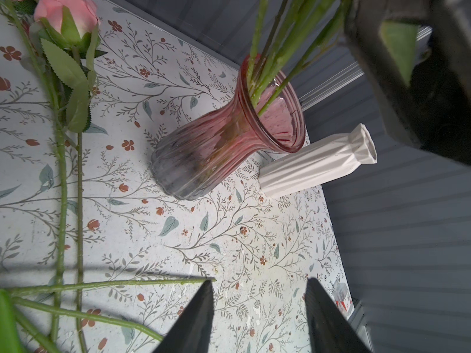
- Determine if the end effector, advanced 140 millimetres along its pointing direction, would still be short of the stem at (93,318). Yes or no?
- no
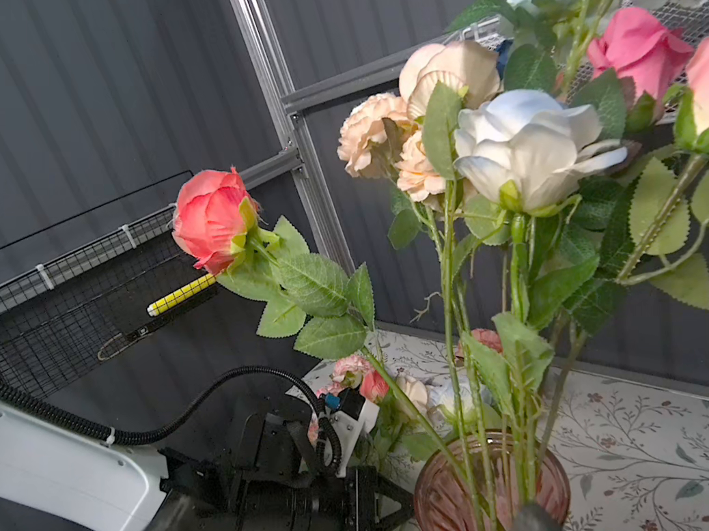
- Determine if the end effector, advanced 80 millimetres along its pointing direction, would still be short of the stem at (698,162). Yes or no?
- yes
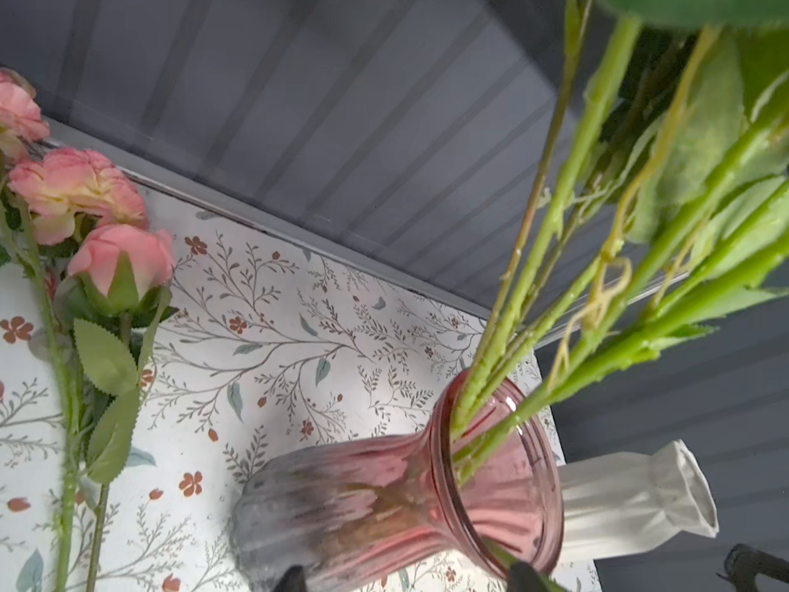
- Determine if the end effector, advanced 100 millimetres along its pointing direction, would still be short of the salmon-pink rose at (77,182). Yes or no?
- yes
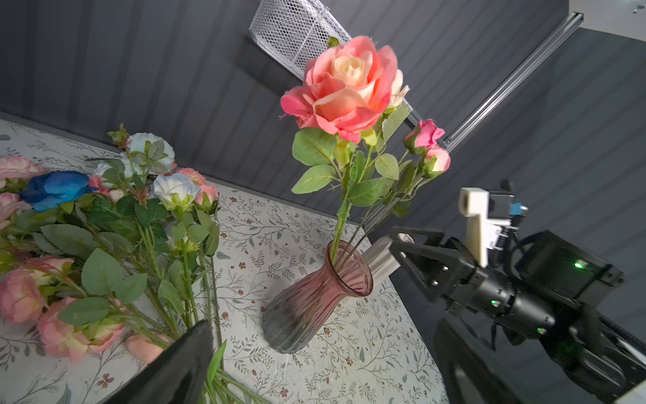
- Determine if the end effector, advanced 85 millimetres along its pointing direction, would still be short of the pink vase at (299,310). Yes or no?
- yes
